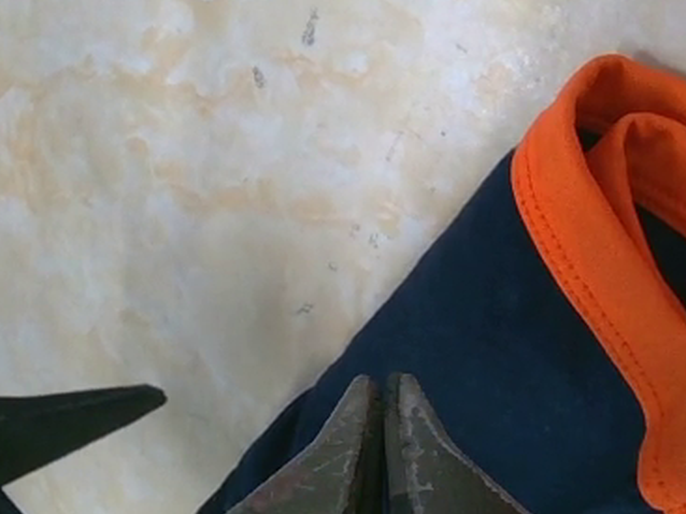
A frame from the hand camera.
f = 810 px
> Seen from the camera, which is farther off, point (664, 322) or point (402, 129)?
Point (402, 129)
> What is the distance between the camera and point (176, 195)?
27.4 cm
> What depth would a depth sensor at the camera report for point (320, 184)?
22.7 cm
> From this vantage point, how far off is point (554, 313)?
16.1 cm
